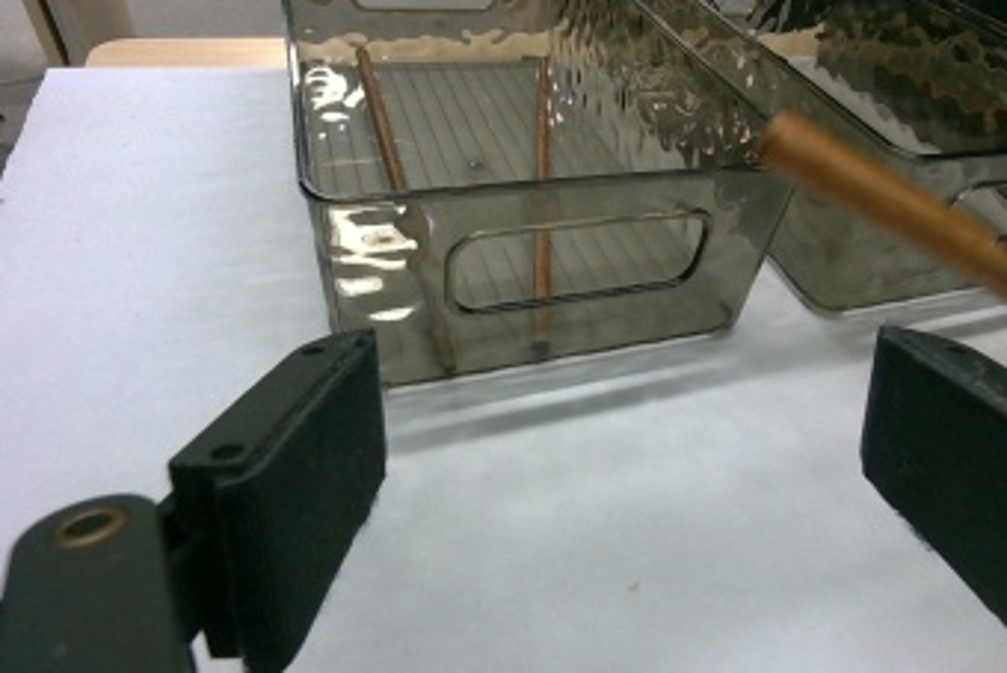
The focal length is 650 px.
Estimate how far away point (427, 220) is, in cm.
16.9
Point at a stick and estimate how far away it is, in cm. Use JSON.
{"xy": [807, 155], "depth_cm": 14.5}
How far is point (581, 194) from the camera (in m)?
0.18
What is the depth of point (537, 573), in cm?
17.4
